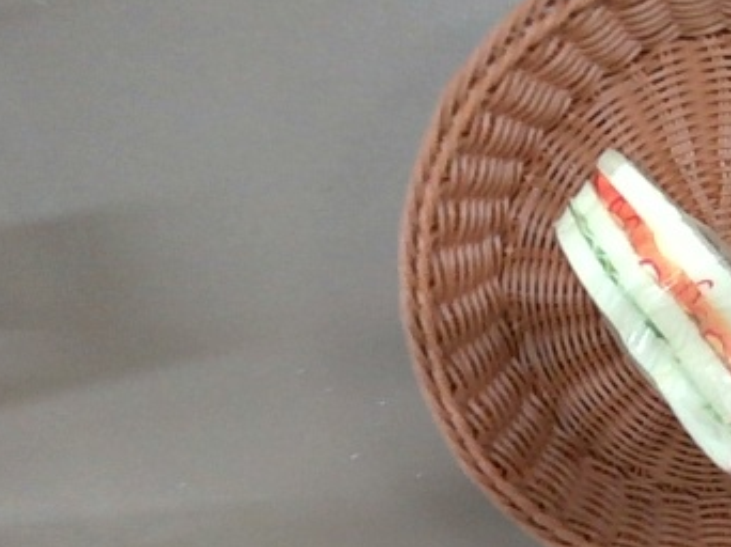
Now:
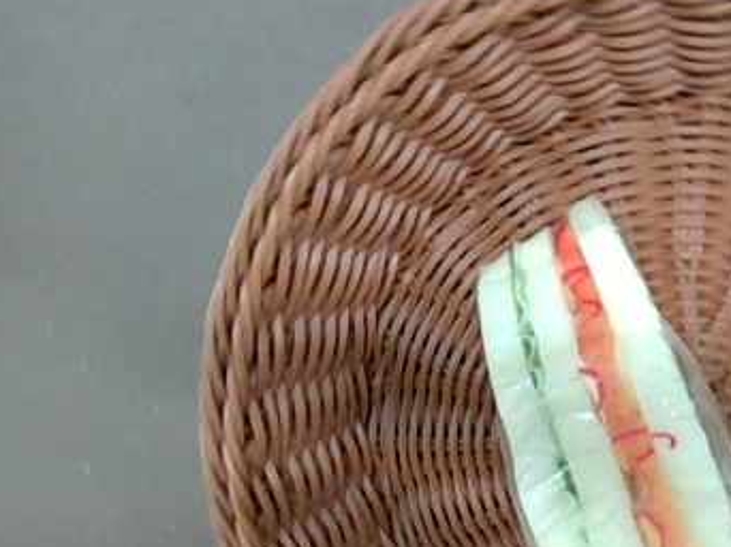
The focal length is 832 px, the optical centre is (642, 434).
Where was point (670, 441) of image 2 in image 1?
[708, 283]
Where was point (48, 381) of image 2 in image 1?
[311, 407]
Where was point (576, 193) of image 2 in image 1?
[597, 149]
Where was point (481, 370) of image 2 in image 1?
[580, 292]
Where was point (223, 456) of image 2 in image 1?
[442, 402]
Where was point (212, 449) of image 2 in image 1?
[434, 401]
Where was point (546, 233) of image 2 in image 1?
[587, 185]
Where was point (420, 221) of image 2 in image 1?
[504, 208]
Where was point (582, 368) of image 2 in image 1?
[641, 261]
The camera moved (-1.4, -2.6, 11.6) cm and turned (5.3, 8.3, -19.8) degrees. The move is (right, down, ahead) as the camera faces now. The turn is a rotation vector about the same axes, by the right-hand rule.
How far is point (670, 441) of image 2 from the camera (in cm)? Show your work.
In image 1: (708, 283)
Lens distortion: small
With the camera's turn undone = (708, 283) rotated by (-5.3, -8.3, 19.8) degrees = (623, 371)
Disparity in y = 371 - 441 = -70 px
Pixels from centre = 371 - 434 = -63 px
Depth = (focal length * move down - pixels from centre * move ahead) / disparity = (832 * (-2.6) - (-63) * 11.6) / (-70) = (-2163.2 - (-730.8)) / (-70) = -1432.4 / (-70) = 20.5 cm
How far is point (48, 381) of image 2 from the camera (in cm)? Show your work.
In image 1: (311, 407)
Lens distortion: small
With the camera's turn undone = (311, 407) rotated by (-5.3, -8.3, 19.8) degrees = (184, 344)
Disparity in x = 184 - 48 = 136 px
Pixels from centre = 184 - 642 = -458 px
Depth = (focal length * move right - pixels from centre * move ahead) / disparity = (832 * (-1.4) - (-458) * 11.6) / 136 = (-1164.8 - (-5312.8)) / 136 = 4148 / 136 = 30.5 cm
